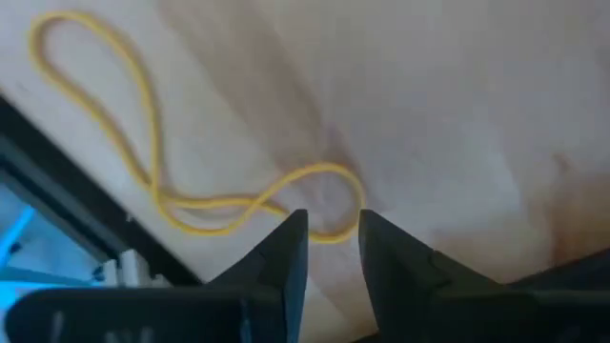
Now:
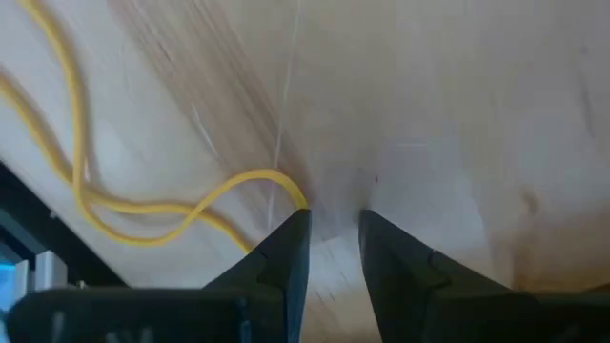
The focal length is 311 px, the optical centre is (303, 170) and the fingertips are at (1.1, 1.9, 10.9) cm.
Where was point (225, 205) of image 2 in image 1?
[283, 196]
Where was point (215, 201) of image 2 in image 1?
[276, 193]
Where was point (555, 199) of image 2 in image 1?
[584, 157]
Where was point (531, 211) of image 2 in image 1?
[562, 170]
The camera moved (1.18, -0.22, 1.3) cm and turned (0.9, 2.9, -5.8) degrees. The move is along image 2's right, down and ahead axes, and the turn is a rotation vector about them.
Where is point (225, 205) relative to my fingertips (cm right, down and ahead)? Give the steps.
Same point in image 1: (283, 196)
Lens distortion: small
Corrected for the turn = (283, 196) rotated by (-0.9, -2.9, 5.8) degrees = (264, 198)
Disparity in x = 264 - 225 = 39 px
Pixels from centre = 264 - 303 = -39 px
Depth = (focal length × move right - pixels from centre × move ahead) / disparity = (311 × 1.18 - (-39) × 1.3) / 39 = (366.98 - (-50.7)) / 39 = 417.68 / 39 = 10.7 cm
Right of the camera = (x - centre x) × depth / focal length = (225 - 303) × 10.7 / 311 = -2.7 cm
Down from the camera = (y - centre y) × depth / focal length = (205 - 170) × 10.7 / 311 = 1.2 cm
From the fingertips = (right, down, depth) - fingertips = (-2.7, 1.2, 10.7) - (1.1, 1.9, 10.9) = (-3.8, -0.7, -0.2) cm
Between the fingers? maybe
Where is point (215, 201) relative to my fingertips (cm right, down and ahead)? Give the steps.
Same point in image 1: (276, 193)
Lens distortion: small
Corrected for the turn = (276, 193) rotated by (-0.9, -2.9, 5.8) degrees = (258, 194)
Disparity in x = 258 - 215 = 43 px
Pixels from centre = 258 - 303 = -45 px
Depth = (focal length × move right - pixels from centre × move ahead) / disparity = (311 × 1.18 - (-45) × 1.3) / 43 = (366.98 - (-58.5)) / 43 = 425.48 / 43 = 9.9 cm
Right of the camera = (x - centre x) × depth / focal length = (215 - 303) × 9.9 / 311 = -2.8 cm
Down from the camera = (y - centre y) × depth / focal length = (201 - 170) × 9.9 / 311 = 1.0 cm
From the fingertips = (right, down, depth) - fingertips = (-2.8, 1.0, 9.9) - (1.1, 1.9, 10.9) = (-3.9, -0.9, -1.0) cm
Between the fingers? maybe
